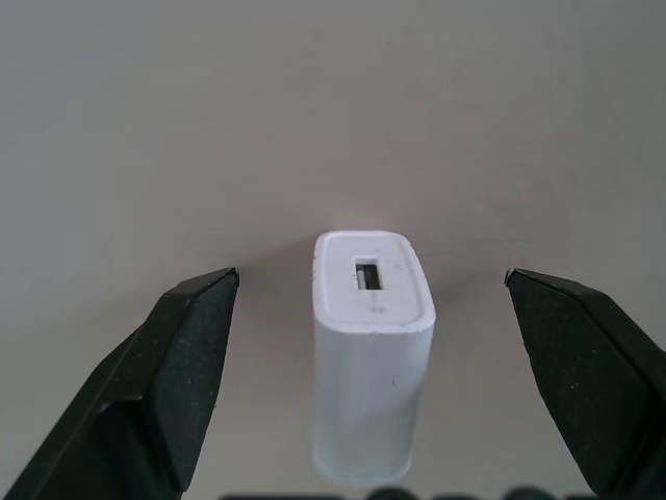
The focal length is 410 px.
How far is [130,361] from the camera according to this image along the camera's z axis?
0.064m

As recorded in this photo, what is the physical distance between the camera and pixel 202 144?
9.5 cm

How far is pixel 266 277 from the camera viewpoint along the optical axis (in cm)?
11.1

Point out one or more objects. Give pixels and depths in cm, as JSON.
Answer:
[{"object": "white charger", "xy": [373, 351], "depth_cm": 7.8}]

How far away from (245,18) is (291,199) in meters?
0.040

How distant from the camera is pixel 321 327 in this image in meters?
0.079

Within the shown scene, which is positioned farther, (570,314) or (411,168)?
(411,168)

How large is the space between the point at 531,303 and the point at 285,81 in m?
0.073

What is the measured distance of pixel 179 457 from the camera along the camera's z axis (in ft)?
0.220

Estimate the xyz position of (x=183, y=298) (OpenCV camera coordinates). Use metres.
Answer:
(-0.028, 0.009, 0.077)

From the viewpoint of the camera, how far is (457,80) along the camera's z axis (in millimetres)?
89

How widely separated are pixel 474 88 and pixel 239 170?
56 millimetres

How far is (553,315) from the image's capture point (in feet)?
0.276

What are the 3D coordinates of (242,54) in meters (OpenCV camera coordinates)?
(-0.019, -0.041, 0.086)

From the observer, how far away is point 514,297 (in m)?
0.097

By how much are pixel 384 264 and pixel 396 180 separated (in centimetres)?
2.1
